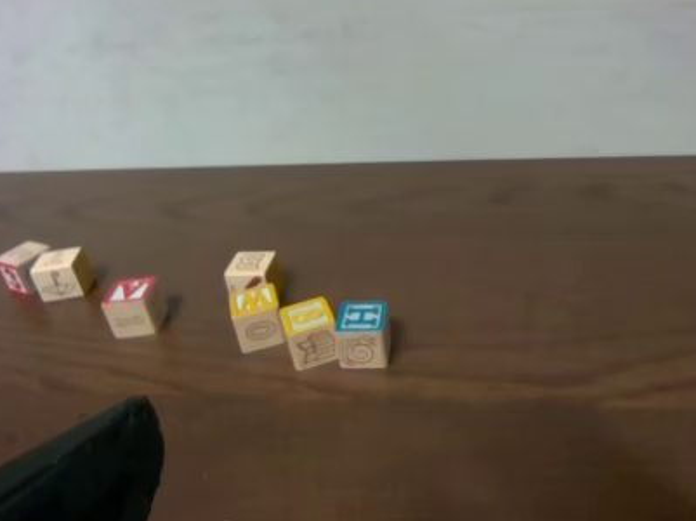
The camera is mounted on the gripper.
Do we move right or left to line up with the wooden block at (306, 316)?

The lateral correction needed for the wooden block at (306, 316) is to the left.

Along the gripper's pointing direction, would the wooden block at (306, 316) lie beyond a 50 centimeters advance? True or false?

false

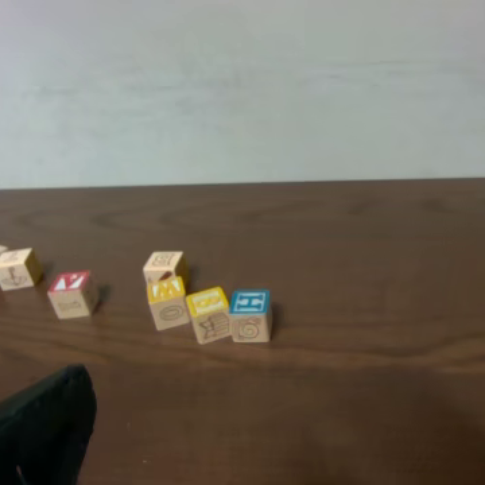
Do we move right or left to line up with the wooden block at (252, 302)?

The lateral correction needed for the wooden block at (252, 302) is to the left.

Along the gripper's pointing direction, would the wooden block at (252, 302) lie beyond a 30 centimeters advance? True or false?

false

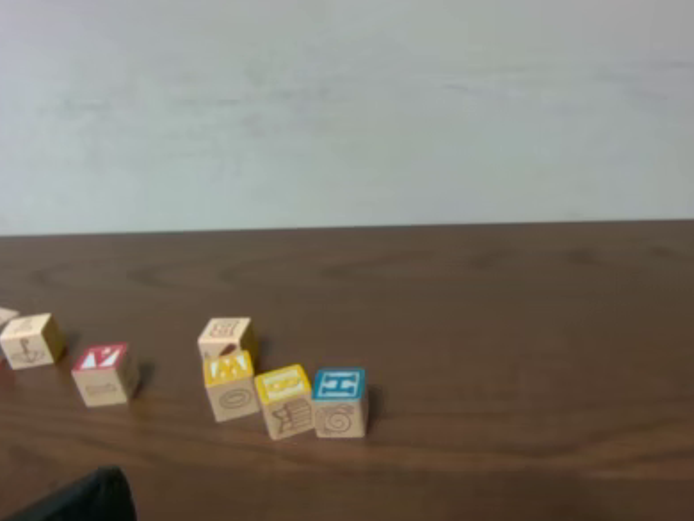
Do we move right or left to line up with the wooden block at (342, 383)?

The lateral correction needed for the wooden block at (342, 383) is to the left.

Along the gripper's pointing direction, would the wooden block at (342, 383) lie beyond a 49 centimeters advance? True or false?

false

